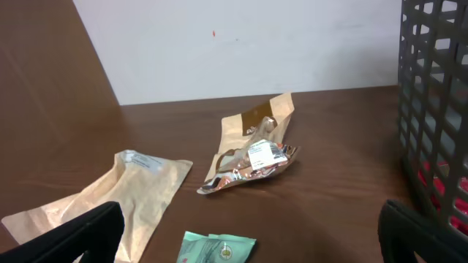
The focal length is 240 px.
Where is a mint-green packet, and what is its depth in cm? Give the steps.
Pixel: (215, 248)
Endpoints: (181, 247), (252, 247)
Size in pixels = 252 - 181 = 71 px
True size ≈ 7.5 cm
Depth = focal length * true size / size in pixels = 240 * 7.5 / 71 = 25.4 cm
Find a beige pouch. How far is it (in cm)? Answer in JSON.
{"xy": [140, 183], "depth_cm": 34.8}
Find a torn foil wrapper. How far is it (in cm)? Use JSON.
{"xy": [256, 161], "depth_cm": 33.0}
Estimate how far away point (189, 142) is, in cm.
48.7
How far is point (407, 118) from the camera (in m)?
0.277
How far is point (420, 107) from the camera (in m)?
0.232
